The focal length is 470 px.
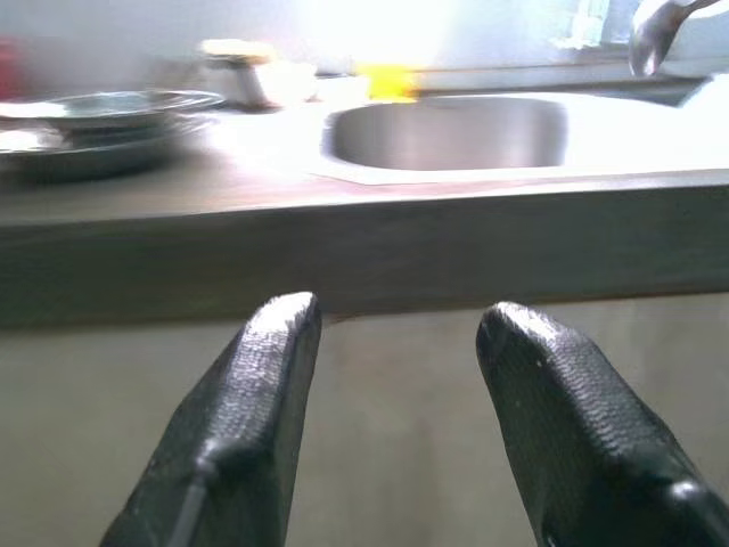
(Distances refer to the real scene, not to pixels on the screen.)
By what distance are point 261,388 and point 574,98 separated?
76.2cm

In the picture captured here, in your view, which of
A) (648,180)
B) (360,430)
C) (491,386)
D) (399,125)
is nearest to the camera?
(491,386)

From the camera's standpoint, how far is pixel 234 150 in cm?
43.6

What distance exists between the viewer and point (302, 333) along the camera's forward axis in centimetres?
7.9

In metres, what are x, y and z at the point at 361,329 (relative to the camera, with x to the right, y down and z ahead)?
(-0.004, 0.044, 0.343)

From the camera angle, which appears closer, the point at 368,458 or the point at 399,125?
the point at 368,458

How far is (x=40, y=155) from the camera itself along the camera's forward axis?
333mm

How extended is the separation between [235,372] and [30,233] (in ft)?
0.94

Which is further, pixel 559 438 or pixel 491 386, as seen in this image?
pixel 491 386

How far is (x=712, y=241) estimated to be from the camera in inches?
11.88

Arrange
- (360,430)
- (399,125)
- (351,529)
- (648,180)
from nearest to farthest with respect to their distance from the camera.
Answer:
1. (648,180)
2. (360,430)
3. (351,529)
4. (399,125)

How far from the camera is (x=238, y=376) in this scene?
66 mm

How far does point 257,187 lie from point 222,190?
0.080ft

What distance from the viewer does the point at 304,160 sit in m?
0.39

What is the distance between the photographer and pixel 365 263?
0.989 ft

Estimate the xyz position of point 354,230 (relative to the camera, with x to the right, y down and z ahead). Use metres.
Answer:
(-0.008, -0.025, 0.290)

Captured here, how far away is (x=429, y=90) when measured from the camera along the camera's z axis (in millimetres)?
779

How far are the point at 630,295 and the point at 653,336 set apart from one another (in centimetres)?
5.6

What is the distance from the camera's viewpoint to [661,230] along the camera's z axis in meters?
0.30

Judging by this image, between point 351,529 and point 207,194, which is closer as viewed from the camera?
point 207,194

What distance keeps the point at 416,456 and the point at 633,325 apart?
212 mm

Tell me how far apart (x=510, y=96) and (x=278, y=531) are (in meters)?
0.77

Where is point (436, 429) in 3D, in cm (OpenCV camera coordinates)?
(6.0, 13.6, 39.9)
